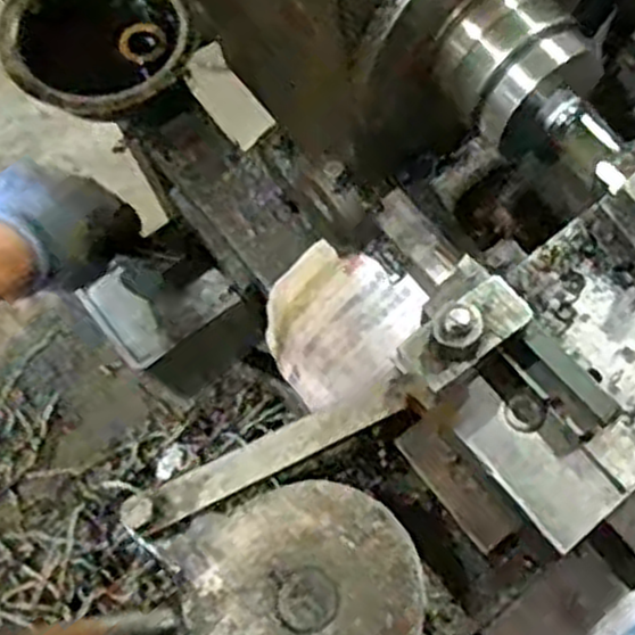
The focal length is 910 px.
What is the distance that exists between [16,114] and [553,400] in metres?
1.404

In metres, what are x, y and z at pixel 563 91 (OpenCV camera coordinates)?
(0.118, -0.109, 0.421)

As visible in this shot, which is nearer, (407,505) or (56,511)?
(407,505)

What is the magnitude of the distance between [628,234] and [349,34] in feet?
0.517

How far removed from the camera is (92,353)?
4.606 feet

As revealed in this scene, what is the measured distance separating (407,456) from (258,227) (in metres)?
0.296

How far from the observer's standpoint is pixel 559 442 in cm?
39.1

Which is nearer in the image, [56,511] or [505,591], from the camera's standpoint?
[505,591]

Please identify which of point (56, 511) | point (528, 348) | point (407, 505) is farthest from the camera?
point (56, 511)

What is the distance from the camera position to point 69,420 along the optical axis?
1387 millimetres

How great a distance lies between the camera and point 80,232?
0.662 meters

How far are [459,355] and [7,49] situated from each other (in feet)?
1.551

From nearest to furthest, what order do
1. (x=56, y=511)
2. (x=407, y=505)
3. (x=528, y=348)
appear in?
(x=528, y=348), (x=407, y=505), (x=56, y=511)

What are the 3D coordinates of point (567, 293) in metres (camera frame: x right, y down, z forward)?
(0.117, -0.011, 0.415)

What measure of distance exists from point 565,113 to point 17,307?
3.842ft

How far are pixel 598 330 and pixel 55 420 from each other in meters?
1.108

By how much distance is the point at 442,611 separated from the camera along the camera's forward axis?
1.393ft

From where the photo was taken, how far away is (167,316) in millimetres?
718

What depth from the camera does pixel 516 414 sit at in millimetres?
400

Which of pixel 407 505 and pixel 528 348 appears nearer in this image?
pixel 528 348

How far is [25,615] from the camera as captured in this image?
1.306 metres

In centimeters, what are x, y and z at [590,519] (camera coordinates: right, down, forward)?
(11.7, 8.6, 38.1)

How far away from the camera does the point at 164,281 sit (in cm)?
71.9
